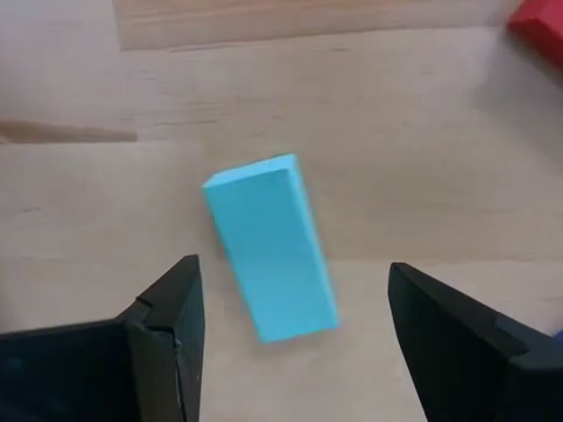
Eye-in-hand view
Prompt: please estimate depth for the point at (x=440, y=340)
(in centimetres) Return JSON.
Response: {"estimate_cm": 7.5}

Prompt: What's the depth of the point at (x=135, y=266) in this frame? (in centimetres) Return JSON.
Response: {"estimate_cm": 15.3}

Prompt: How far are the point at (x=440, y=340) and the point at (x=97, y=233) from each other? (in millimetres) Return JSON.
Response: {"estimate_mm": 128}

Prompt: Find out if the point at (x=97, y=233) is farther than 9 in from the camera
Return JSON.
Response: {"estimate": false}

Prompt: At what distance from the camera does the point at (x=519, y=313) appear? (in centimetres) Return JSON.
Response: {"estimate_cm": 14.5}

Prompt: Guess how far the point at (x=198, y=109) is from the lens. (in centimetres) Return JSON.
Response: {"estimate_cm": 12.6}

